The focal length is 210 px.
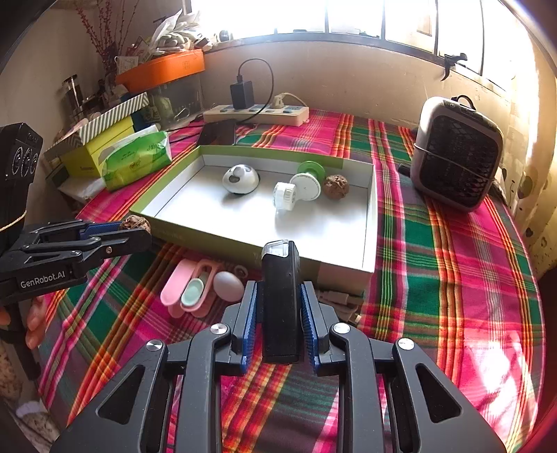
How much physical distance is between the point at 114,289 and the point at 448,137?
400 millimetres

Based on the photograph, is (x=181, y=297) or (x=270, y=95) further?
(x=270, y=95)

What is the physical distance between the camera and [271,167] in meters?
0.27

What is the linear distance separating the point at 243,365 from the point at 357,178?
232 mm

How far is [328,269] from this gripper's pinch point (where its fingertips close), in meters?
0.04

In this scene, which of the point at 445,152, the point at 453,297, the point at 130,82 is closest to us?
the point at 453,297

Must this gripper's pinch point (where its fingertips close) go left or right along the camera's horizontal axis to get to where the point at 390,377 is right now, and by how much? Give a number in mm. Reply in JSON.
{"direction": "right", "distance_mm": 42}

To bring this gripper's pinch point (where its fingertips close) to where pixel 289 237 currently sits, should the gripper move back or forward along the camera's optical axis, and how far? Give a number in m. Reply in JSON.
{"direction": "forward", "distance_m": 0.071}

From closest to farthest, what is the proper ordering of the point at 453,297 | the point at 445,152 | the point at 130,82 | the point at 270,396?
the point at 270,396 → the point at 453,297 → the point at 445,152 → the point at 130,82

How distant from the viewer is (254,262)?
0.17 meters

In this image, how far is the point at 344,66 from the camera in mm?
390

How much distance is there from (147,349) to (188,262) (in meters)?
0.11

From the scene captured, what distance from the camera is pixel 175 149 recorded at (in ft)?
1.22

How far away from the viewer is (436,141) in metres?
0.18

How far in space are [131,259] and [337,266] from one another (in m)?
0.21

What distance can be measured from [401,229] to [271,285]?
0.17 metres

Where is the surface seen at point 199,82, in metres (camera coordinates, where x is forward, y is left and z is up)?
(0.513, 0.242, 0.470)

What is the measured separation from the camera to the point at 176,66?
37.9 cm

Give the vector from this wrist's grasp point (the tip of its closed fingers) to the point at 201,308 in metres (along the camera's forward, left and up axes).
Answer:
(0.022, 0.060, -0.021)

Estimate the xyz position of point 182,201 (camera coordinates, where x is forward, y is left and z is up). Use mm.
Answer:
(249, 119, 41)

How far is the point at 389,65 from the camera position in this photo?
1.114 ft

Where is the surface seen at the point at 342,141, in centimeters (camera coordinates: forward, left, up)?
(34.2, -11.5, 16.2)

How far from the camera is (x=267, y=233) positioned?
0.674 feet

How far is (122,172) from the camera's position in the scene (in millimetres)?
283

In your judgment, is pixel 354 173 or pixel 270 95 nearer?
pixel 354 173

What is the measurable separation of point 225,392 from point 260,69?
667 mm

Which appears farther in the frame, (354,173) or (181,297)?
(354,173)
